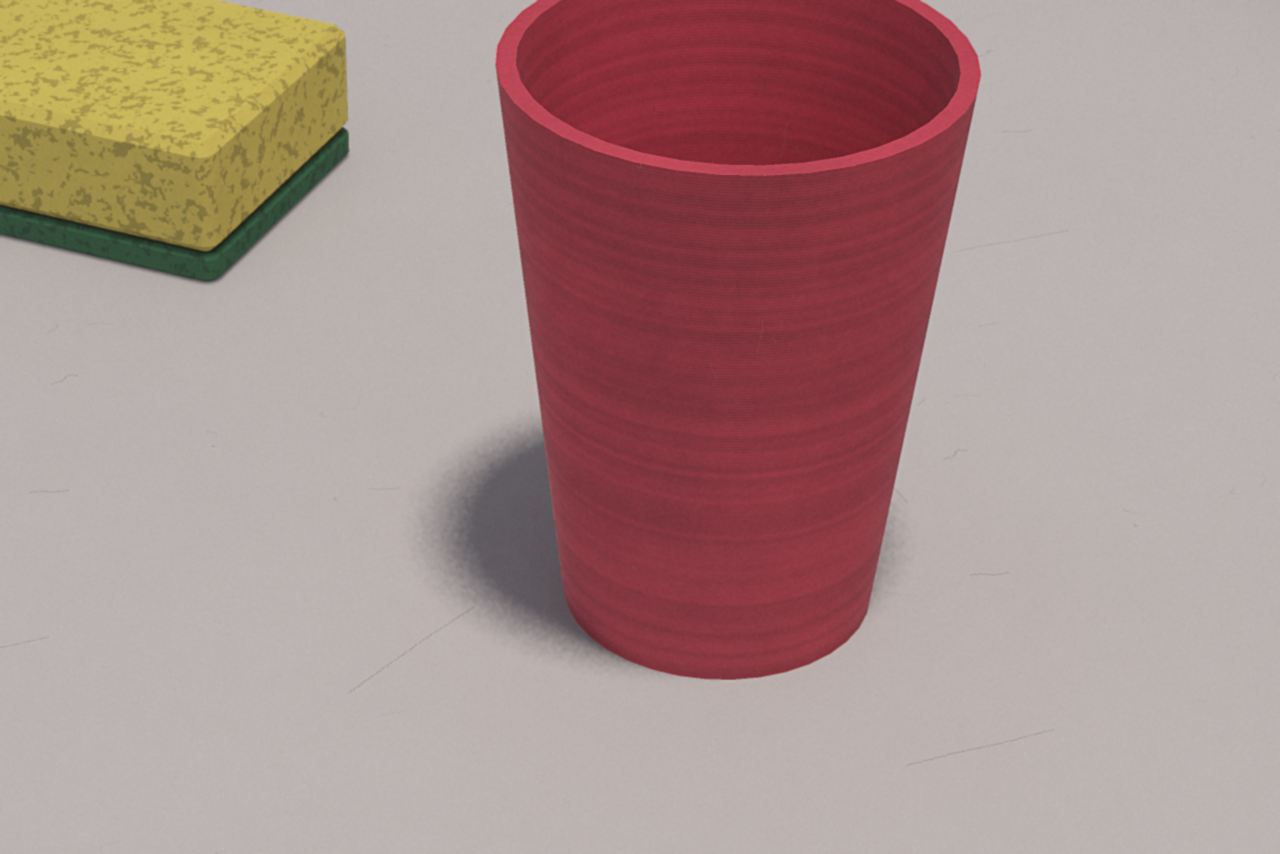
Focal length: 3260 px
Taking depth into account, what's the distance between the spot at pixel (x=1037, y=614) and the cup at (x=729, y=303)? Give it in millimetres. Just the number.
Answer: 94
How far is the spot at pixel (x=722, y=329) to the spot at pixel (x=627, y=488)? Give it in millimetres. Just the number.
Answer: 36
What is the direct line distance between the spot at pixel (x=732, y=423) and the spot at pixel (x=594, y=343)? Give it in millimetres. Just the number.
Answer: 23
So how far away from us is the cup at (x=729, y=303) in this picture? Give it in millimetres. Just the number.
Answer: 461
Measure how far the spot at pixel (x=118, y=579) and the spot at pixel (x=897, y=175) are from each other. Give it in millimetres. Just the number.
Answer: 152
What's the depth of the spot at pixel (x=722, y=329) in this frame? Give it in millimetres. Just the number.
Answer: 464
